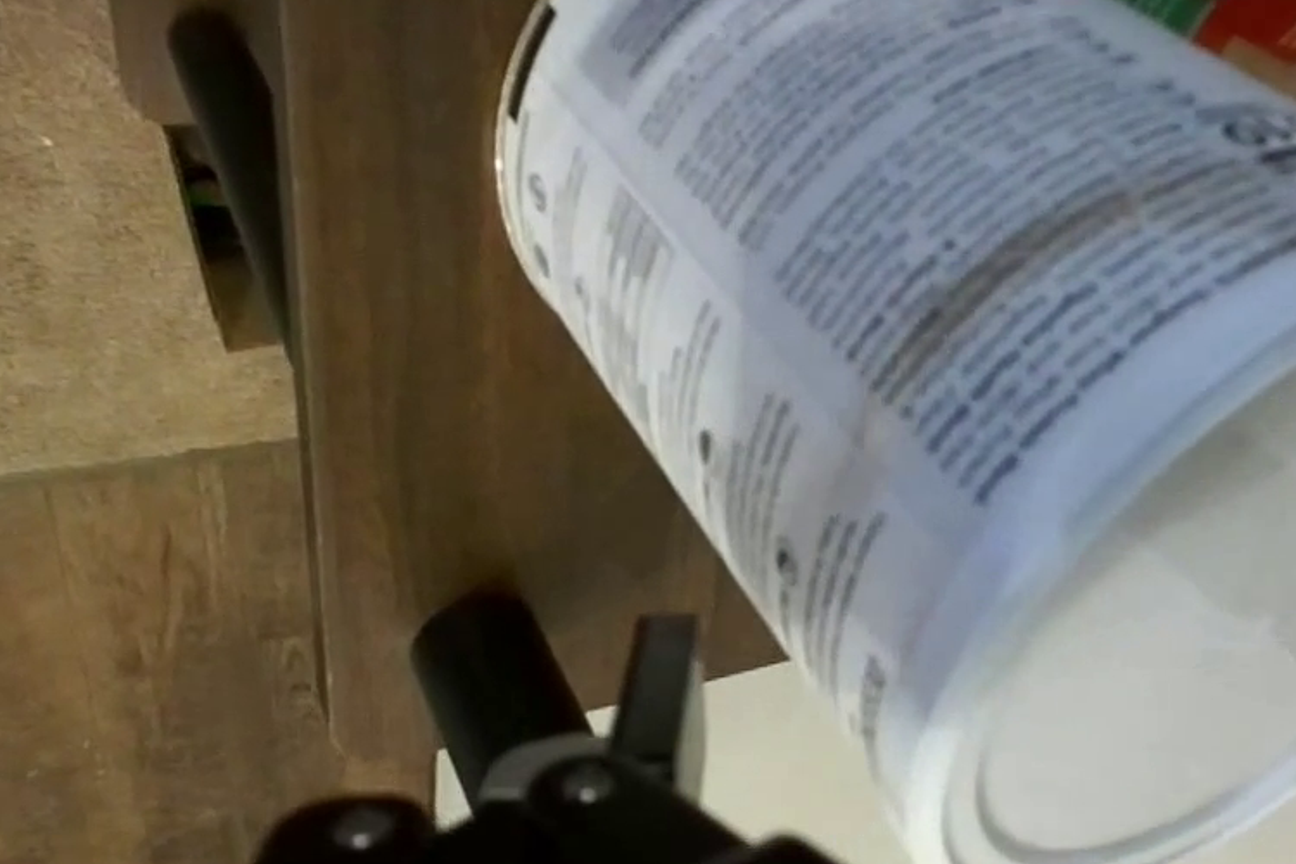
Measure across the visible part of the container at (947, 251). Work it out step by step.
Actual span ≈ 9.0 cm
Opposite edges: (818, 685), (1171, 33)
Span in pixels = √((1171 − 818)² + (685 − 33)²) = 741 px
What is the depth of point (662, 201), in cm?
17.1
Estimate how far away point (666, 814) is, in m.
0.112
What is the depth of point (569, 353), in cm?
25.3
